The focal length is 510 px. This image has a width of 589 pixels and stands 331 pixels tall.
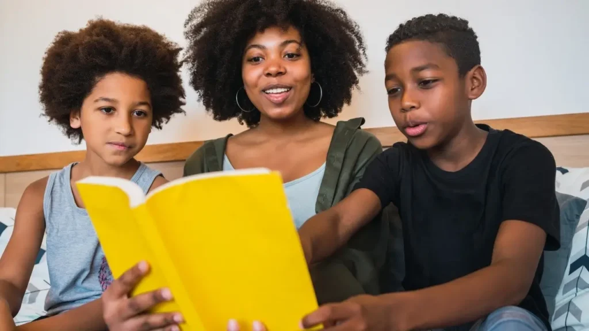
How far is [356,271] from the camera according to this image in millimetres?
876

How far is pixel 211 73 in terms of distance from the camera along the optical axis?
124 centimetres

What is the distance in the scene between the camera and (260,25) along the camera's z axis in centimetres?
110

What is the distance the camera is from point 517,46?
135 cm

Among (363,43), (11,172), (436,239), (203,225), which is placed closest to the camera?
(203,225)

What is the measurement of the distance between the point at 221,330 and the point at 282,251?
11 cm

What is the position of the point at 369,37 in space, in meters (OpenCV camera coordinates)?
(0.22, -0.37, 1.46)

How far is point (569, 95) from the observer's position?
1319mm

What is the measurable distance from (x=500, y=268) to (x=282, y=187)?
1.21ft

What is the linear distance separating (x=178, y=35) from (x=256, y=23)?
1.99 feet

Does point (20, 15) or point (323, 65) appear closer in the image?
point (323, 65)

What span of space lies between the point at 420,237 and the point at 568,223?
32 cm

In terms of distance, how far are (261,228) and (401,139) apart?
39.1 inches

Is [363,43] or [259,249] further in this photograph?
[363,43]

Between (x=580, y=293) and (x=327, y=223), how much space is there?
53cm

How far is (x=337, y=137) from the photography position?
1.08 m

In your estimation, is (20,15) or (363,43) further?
(20,15)

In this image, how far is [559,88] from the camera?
1.32 meters

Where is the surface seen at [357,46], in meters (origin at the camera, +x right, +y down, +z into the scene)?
(0.16, -0.30, 1.26)

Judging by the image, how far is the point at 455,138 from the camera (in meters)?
0.88

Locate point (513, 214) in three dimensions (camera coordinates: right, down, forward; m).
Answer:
(0.32, 0.07, 0.74)

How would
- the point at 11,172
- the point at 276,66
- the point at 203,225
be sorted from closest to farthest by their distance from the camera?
1. the point at 203,225
2. the point at 276,66
3. the point at 11,172

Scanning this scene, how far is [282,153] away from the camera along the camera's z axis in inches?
44.9
